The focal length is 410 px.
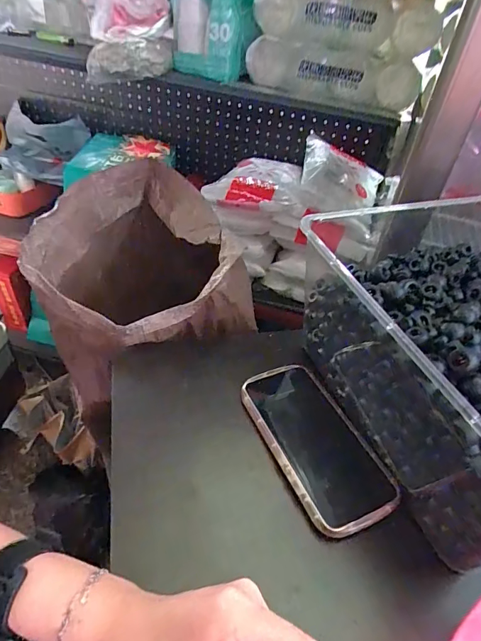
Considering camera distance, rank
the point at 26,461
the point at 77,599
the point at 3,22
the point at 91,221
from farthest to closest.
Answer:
the point at 26,461, the point at 3,22, the point at 91,221, the point at 77,599

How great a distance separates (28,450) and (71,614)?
3.514 ft

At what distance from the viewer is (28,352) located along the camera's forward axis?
1.257 metres

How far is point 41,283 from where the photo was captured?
466 millimetres

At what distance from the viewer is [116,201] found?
2.325 feet

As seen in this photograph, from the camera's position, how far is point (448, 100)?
466 mm

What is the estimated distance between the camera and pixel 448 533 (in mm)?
294

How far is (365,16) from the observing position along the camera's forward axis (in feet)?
2.024

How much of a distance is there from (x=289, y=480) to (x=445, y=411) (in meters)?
0.138

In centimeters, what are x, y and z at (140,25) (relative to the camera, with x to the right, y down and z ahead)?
(-17.5, -51.4, 72.2)

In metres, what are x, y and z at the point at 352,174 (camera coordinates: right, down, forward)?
(0.234, -0.304, 0.863)

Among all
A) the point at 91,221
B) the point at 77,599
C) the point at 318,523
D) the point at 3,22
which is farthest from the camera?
the point at 3,22

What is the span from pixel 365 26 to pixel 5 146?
1015 mm

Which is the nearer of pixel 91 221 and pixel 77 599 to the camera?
pixel 77 599

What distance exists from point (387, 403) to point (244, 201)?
1.912 feet

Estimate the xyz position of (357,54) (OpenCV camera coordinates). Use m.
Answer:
(0.187, -0.426, 0.663)

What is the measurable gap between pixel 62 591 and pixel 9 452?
106.1 cm

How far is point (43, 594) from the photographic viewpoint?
0.794 feet

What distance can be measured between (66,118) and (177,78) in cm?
46.2

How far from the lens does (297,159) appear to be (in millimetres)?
1035

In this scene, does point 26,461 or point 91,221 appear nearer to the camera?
point 91,221

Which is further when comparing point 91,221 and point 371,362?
point 91,221

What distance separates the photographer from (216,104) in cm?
96.5
